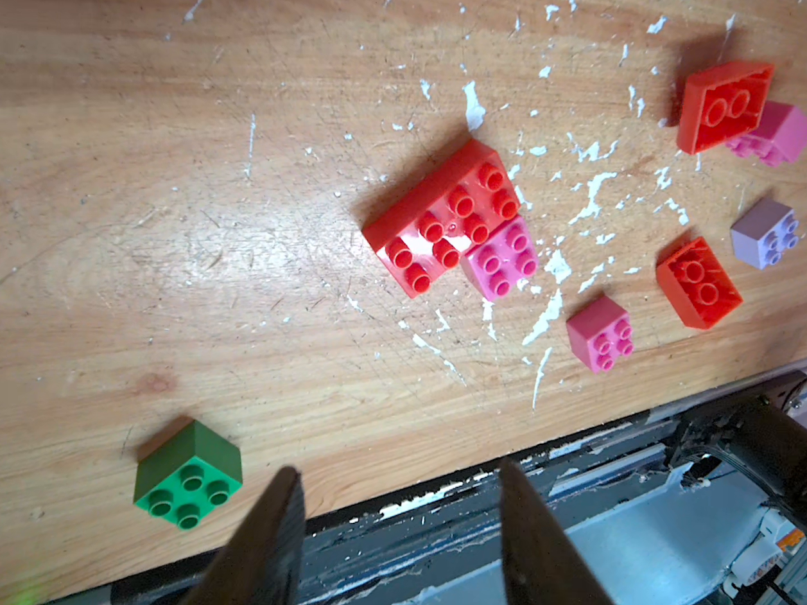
Question: If the pink brick at (599,327) were turned to face the blue brick at (766,231), would it be facing to the left or right in the photo?
(1) left (2) right
Answer: 2

Question: Would the blue brick at (766,231) survive a crop that discards everything to the right of the gripper?
(1) yes (2) no
Answer: 2

Question: Facing the camera, which way do I nudge the pink brick at (599,327) so it gets nearer the small green studded plastic brick at (188,480), my right or left?
(1) right (2) left
Answer: 1

Question: Would a depth camera at this viewpoint give the small green studded plastic brick at (188,480) a lesser depth reading than the blue brick at (766,231)?
(1) no (2) yes
Answer: 2

